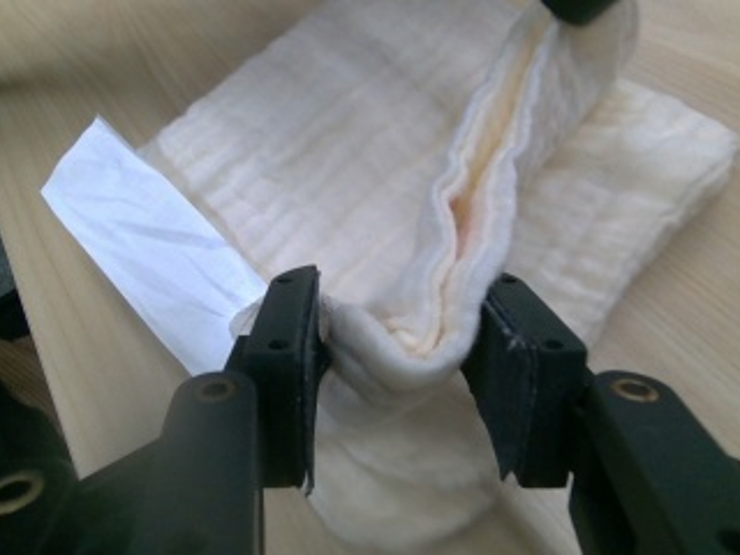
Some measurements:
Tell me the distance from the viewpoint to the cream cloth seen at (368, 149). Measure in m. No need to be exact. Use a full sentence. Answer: Looking through the camera, the cream cloth seen at (368, 149) is about 0.17 m away.
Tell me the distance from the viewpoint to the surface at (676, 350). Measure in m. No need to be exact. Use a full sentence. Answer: Looking through the camera, the surface at (676, 350) is about 0.12 m away.
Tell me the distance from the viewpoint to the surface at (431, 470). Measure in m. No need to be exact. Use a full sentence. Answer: Looking through the camera, the surface at (431, 470) is about 0.12 m away.
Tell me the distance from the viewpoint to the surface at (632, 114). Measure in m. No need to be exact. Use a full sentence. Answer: Looking through the camera, the surface at (632, 114) is about 0.16 m away.
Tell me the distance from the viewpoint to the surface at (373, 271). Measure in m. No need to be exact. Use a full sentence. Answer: Looking through the camera, the surface at (373, 271) is about 0.15 m away.
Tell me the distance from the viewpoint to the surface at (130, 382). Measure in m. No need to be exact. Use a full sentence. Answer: Looking through the camera, the surface at (130, 382) is about 0.14 m away.
